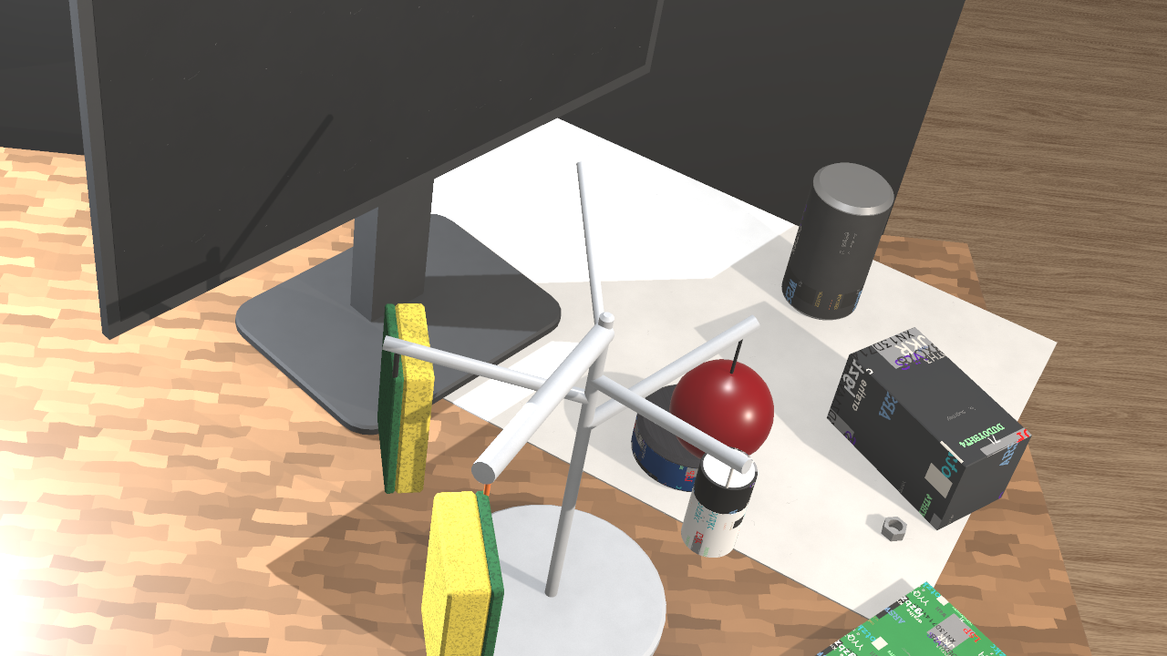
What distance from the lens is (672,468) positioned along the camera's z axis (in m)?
1.13

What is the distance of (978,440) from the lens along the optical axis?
3.684ft

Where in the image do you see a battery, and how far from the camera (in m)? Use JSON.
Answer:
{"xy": [717, 507], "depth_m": 0.874}

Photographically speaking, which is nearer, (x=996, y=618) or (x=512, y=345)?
(x=996, y=618)

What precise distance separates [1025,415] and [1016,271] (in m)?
0.34

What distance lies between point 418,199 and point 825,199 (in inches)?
12.68

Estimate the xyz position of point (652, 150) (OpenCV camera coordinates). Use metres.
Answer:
(0.072, -0.186, 1.632)

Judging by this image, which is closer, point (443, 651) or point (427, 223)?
point (443, 651)

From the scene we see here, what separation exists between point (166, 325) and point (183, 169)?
0.910 feet

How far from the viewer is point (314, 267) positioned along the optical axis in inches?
49.27

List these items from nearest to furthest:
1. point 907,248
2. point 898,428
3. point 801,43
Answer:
point 898,428 → point 907,248 → point 801,43

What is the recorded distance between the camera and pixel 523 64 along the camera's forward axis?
3.780 feet

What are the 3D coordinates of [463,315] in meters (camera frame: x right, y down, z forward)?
(-0.095, -0.010, 1.234)

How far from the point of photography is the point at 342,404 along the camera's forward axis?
114.7cm

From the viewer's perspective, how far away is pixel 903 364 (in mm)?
1171

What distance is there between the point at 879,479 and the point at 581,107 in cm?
58.2

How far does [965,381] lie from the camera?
116.7cm

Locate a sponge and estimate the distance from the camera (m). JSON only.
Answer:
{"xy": [461, 578], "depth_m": 0.743}

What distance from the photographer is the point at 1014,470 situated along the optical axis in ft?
3.81
